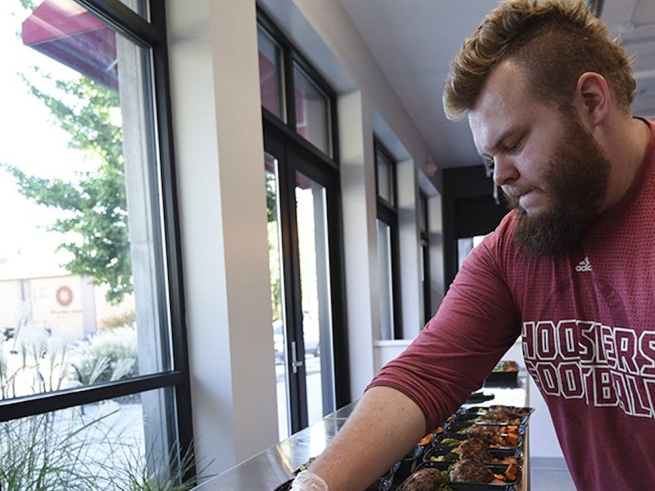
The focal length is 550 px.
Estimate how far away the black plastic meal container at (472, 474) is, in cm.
120.2
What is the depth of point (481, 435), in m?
1.53
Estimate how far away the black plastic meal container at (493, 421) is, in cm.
176.2
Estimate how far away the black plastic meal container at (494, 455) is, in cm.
134.6
